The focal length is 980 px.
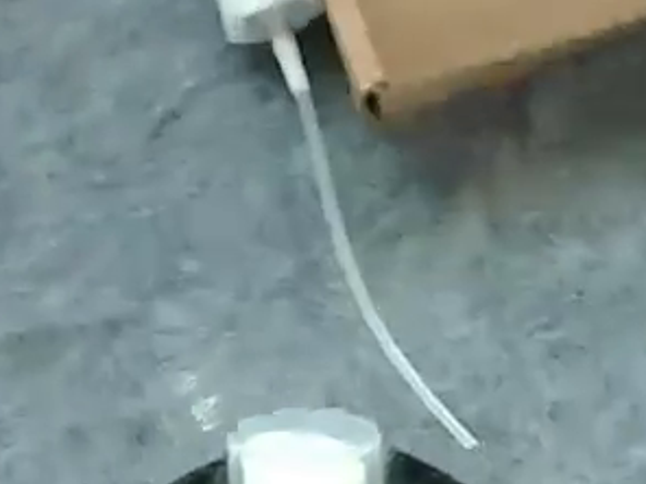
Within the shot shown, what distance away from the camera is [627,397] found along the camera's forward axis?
0.736ft

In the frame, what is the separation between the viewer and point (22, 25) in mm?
239

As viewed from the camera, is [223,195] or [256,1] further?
[223,195]

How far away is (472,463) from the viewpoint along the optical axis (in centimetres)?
22.7

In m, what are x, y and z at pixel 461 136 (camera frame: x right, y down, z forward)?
(0.032, -0.024, 0.229)

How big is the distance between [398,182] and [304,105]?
28 mm

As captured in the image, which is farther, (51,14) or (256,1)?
(51,14)

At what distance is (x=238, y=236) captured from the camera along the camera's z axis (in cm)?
23.3

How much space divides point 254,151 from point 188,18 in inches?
1.35

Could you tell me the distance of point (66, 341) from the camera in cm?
23.5

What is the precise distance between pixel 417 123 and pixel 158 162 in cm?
6.1

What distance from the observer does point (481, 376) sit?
227 mm

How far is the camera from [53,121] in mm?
238

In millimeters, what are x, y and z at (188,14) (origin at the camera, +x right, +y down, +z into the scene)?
(-31, -53, 236)

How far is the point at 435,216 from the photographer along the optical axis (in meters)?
0.229

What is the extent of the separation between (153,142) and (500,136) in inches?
3.17

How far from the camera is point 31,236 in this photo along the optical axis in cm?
23.7

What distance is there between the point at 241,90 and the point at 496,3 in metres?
0.061

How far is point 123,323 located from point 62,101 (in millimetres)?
54

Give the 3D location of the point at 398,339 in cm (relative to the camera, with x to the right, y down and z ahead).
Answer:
(1.8, 2.3, 22.9)
